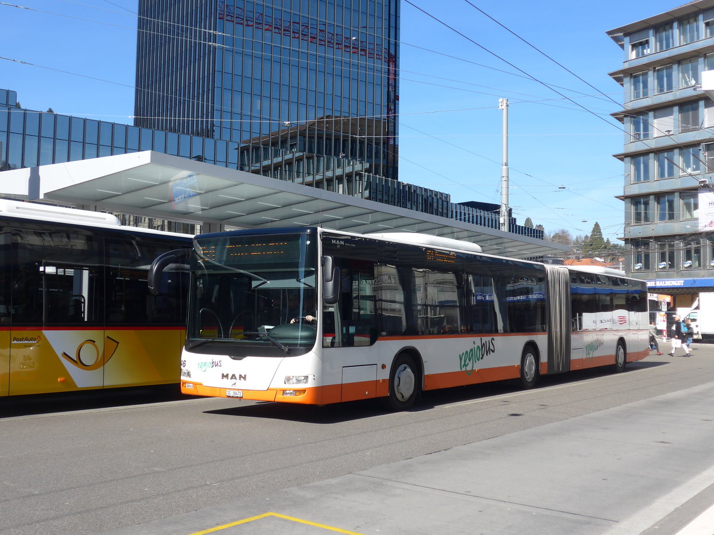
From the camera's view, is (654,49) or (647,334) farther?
(654,49)

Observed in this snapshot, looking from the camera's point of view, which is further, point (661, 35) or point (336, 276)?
point (661, 35)

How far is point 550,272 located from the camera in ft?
61.1

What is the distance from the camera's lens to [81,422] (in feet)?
34.4

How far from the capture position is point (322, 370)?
1041cm

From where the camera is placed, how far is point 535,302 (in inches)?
686

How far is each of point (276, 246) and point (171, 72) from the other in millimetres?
72683

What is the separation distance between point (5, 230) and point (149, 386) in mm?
5014

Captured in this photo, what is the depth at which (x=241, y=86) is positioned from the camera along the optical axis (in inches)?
2830

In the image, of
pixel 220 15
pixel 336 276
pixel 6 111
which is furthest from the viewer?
pixel 220 15

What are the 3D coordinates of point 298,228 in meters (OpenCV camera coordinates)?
(-0.86, -0.57, 10.80)

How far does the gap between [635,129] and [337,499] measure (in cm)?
6476

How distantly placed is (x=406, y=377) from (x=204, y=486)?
6.33 meters

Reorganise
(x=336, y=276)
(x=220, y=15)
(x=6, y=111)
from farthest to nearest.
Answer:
(x=220, y=15) → (x=6, y=111) → (x=336, y=276)

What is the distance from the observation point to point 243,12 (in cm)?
7050

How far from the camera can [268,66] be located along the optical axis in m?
73.9

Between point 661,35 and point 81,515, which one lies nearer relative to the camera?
point 81,515

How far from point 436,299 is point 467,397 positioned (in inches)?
110

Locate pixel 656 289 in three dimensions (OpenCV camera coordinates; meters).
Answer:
(25.12, 1.82, 61.69)

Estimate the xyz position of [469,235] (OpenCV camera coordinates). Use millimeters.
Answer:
(4112, -1183, 26828)

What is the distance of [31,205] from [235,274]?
3.42 m

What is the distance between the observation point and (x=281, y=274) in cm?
1066

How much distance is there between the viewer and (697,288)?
59.2 metres
